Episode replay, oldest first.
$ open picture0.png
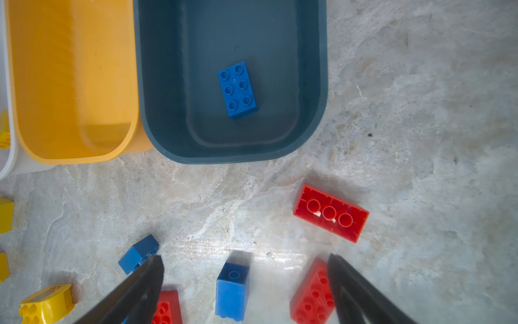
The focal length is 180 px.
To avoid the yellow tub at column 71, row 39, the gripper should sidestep right.
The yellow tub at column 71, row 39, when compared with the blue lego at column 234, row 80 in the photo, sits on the left.
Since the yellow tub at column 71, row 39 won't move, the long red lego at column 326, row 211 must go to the left in the image to meet it.
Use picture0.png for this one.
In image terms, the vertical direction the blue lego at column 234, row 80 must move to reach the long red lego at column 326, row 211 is down.
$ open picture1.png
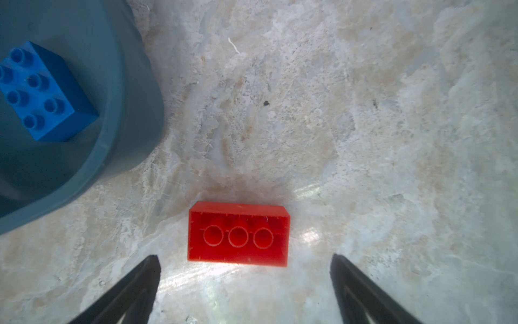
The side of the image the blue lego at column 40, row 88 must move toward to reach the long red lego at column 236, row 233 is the right.
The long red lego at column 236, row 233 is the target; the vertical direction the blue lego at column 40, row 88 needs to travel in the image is down.
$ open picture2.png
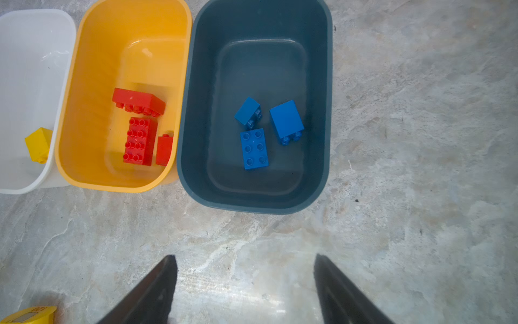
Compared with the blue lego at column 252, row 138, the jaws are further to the left in the image.
